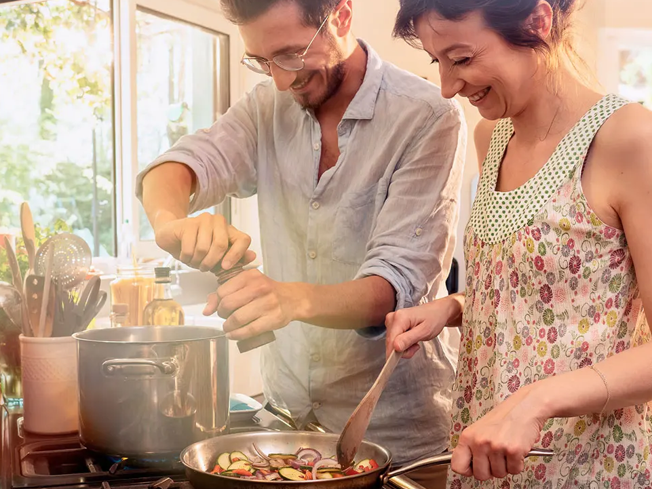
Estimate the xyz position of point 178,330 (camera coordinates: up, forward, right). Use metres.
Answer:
(-0.12, 1.22, -0.20)

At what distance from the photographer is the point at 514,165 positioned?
1.25 meters

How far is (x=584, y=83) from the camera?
1.23 metres

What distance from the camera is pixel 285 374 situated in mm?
1682

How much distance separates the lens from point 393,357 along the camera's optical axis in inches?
45.1

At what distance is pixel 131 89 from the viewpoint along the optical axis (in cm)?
295

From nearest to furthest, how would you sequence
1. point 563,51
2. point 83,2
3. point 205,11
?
point 563,51 < point 83,2 < point 205,11

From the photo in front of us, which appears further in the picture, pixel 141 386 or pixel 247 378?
pixel 247 378

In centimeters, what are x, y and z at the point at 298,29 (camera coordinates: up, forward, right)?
(35, 147, -5)

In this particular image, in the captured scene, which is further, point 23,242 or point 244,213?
point 244,213

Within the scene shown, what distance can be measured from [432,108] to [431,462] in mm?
734

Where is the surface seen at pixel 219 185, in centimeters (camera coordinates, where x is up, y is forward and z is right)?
(11, 168, -20)

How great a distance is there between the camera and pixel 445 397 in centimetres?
160

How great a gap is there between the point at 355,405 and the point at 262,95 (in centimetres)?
61

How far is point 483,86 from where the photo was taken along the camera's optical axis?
117 cm

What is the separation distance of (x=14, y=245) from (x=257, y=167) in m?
0.51

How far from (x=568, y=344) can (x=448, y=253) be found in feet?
1.53

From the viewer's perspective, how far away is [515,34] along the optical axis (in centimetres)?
113

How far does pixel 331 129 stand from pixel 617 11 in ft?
13.0

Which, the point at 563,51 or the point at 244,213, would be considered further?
the point at 244,213

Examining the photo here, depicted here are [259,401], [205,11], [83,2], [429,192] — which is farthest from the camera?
[205,11]

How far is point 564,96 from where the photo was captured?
1201mm

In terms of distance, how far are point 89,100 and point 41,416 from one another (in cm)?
171
